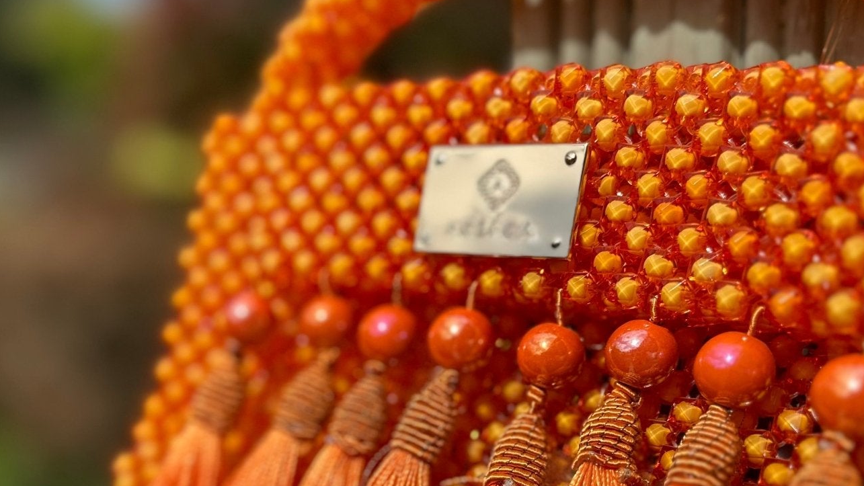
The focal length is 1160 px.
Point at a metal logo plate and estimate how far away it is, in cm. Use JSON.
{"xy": [500, 200], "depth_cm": 23.1}
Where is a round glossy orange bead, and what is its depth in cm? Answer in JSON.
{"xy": [855, 396], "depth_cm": 18.4}
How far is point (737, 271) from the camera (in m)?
0.208
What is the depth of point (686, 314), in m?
0.212
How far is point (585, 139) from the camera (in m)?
0.227
